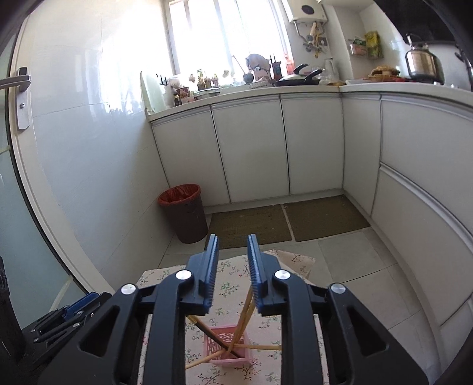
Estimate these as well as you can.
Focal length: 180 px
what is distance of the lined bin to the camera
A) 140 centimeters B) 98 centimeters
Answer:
B)
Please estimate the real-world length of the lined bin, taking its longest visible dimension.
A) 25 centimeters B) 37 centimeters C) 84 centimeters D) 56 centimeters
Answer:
B)
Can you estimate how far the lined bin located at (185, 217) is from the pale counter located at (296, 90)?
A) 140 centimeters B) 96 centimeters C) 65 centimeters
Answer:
B)
